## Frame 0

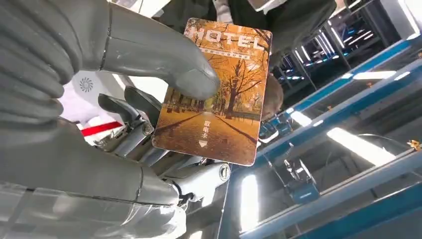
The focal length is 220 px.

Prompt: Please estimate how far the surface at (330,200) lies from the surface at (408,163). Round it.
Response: Looks like 0.8 metres.

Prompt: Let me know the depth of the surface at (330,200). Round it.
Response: Close to 2.1 metres.

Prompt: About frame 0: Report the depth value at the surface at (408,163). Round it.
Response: Roughly 2.0 metres.

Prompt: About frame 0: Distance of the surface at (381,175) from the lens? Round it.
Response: Depth: 2.0 metres.

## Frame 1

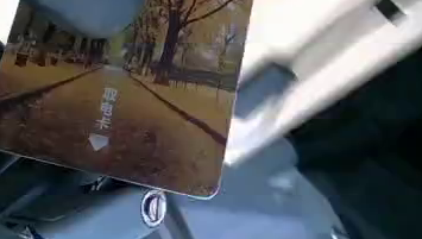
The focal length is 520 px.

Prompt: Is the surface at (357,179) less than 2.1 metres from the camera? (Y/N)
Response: Y

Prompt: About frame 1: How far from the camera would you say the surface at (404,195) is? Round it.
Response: I'd say 0.9 metres.

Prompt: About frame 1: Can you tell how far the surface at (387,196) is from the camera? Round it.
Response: Estimated at 0.9 metres.

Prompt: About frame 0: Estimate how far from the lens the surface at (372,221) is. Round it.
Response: It's 1.8 metres away.

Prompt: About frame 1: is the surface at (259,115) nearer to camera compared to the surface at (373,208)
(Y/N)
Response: Y

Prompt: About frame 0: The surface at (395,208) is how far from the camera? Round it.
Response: About 1.7 metres from the camera.

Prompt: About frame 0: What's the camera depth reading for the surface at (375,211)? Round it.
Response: I'd say 1.8 metres.

